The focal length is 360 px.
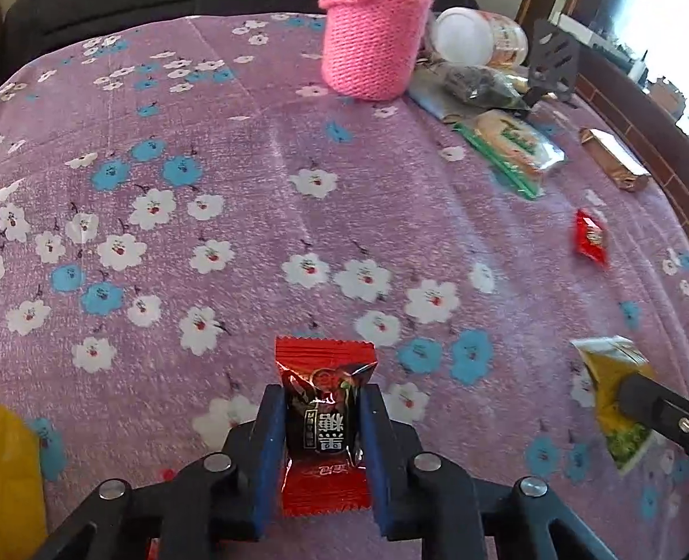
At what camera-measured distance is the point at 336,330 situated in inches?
5.85

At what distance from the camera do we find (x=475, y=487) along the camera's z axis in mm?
72

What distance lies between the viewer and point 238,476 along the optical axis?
7.1 centimetres

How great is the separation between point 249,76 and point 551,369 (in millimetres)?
313

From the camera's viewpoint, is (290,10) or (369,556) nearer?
(369,556)

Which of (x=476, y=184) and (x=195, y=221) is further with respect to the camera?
(x=476, y=184)

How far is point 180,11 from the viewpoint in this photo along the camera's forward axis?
32.50 inches

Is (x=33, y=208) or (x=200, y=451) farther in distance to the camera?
(x=33, y=208)

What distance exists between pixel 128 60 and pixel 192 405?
1.226 feet

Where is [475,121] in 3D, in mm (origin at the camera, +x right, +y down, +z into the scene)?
(108, -130, 256)

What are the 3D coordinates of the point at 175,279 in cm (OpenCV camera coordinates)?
(-7.5, -0.1, 14.7)

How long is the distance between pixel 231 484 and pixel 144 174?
16.5 centimetres

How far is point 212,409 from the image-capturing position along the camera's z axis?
12.1 cm

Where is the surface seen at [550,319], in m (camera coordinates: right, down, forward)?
(0.117, 0.020, 0.176)

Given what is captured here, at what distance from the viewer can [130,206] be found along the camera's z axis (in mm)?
158

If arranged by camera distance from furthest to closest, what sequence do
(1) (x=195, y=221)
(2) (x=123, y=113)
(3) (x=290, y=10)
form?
(3) (x=290, y=10)
(2) (x=123, y=113)
(1) (x=195, y=221)

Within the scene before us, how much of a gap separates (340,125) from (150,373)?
0.195 metres

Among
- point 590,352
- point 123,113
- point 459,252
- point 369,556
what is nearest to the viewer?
point 369,556

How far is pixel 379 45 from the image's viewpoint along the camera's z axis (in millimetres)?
224

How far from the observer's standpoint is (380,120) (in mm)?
250

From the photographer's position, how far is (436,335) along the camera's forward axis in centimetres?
15.7

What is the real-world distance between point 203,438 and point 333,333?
68 millimetres

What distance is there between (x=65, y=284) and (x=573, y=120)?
0.533m
